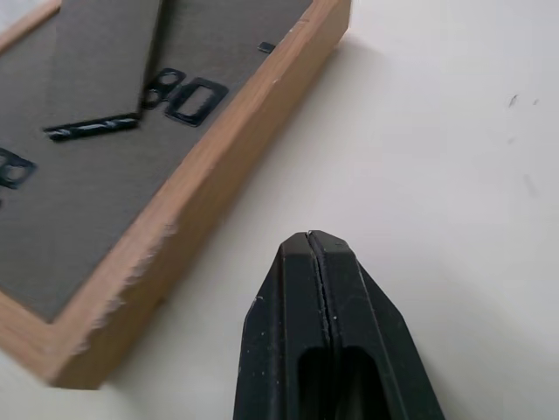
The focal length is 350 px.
Operator: Tell me the distance between the camera and the point at column 351, row 118. In mm, please.
Robot: 132 millimetres
Operator: Tell me the distance between the camera and the point at column 308, row 239. In mm, please.
Robot: 88 millimetres
Operator: Tell me the distance between the camera and the point at column 275, row 283. In mm, please.
Robot: 74 millimetres
Operator: Tell me the distance between the camera and the point at column 238, row 53. In mm, please.
Robot: 126 millimetres
Operator: Tell me the distance between the camera and the point at column 113, row 404. In mm, please.
Robot: 86 millimetres
Operator: Tell me the distance between the camera and the point at column 111, row 196. In mm, please.
Robot: 96 millimetres
